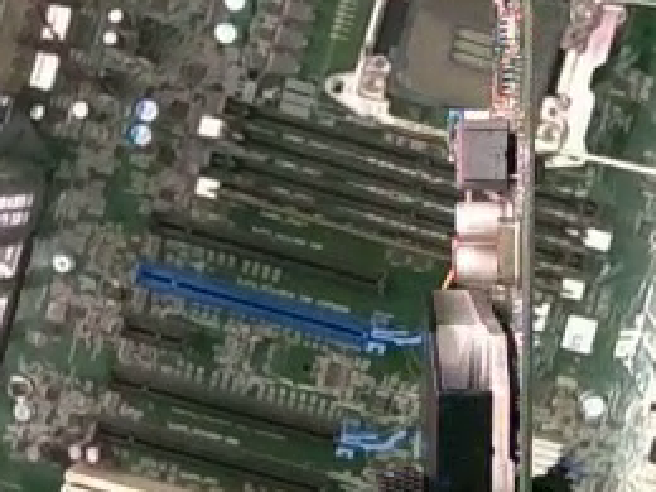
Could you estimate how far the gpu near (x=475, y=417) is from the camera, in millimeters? 131mm
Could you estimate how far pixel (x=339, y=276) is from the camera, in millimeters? 379mm
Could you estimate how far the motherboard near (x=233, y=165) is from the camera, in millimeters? 376mm
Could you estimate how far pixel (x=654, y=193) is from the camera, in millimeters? 372mm
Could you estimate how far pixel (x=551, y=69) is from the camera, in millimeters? 369mm
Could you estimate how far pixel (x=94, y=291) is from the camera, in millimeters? 391mm
